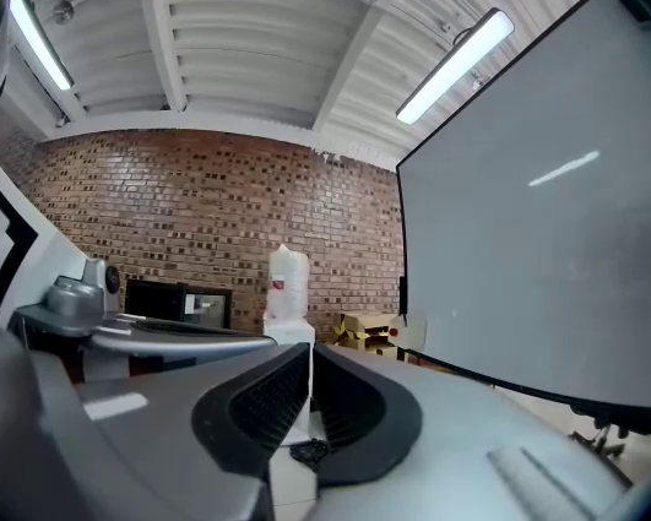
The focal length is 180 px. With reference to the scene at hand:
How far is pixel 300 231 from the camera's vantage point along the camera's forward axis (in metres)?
1.531

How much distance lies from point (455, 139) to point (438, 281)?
0.527m

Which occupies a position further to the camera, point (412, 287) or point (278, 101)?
point (278, 101)

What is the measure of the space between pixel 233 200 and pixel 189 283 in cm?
73.7

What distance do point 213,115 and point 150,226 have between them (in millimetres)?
1241

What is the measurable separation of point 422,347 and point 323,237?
1.167 meters

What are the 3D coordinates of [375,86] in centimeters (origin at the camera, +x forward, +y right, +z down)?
(134.8, 50.7, -166.5)

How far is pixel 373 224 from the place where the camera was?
181.7cm

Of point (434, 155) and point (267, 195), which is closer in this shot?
point (434, 155)

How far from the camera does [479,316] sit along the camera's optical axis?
45.1 cm

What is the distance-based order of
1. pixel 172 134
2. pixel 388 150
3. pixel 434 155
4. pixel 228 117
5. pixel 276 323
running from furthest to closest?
pixel 388 150, pixel 228 117, pixel 172 134, pixel 276 323, pixel 434 155

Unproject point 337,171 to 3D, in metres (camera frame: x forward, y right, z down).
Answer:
(1.755, 0.130, -0.904)

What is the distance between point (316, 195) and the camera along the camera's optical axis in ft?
5.349

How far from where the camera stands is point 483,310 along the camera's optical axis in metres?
0.443

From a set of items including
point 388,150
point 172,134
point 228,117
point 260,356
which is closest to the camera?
point 260,356

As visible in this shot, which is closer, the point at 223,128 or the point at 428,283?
the point at 428,283

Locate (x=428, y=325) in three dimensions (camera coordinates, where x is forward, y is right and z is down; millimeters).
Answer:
(643, 393, 249)

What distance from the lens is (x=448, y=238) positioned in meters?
0.590

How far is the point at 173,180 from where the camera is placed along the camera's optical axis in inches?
46.46

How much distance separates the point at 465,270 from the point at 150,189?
206.5cm

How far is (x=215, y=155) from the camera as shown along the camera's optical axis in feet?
4.372

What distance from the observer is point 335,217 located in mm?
1669

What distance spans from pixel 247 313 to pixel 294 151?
59.76 inches
